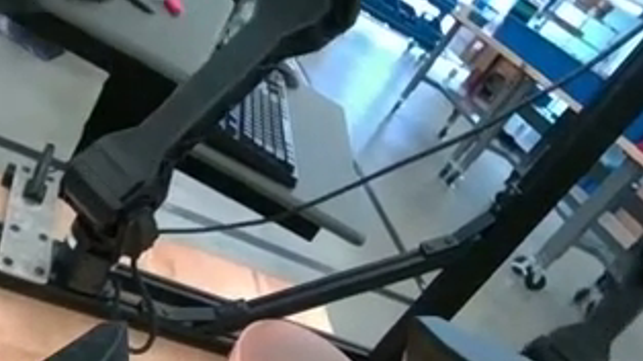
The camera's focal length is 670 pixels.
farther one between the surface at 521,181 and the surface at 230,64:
surface at 521,181
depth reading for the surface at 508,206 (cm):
68.7
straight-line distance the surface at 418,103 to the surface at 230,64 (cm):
486.9
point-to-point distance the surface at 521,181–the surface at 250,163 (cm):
38.9
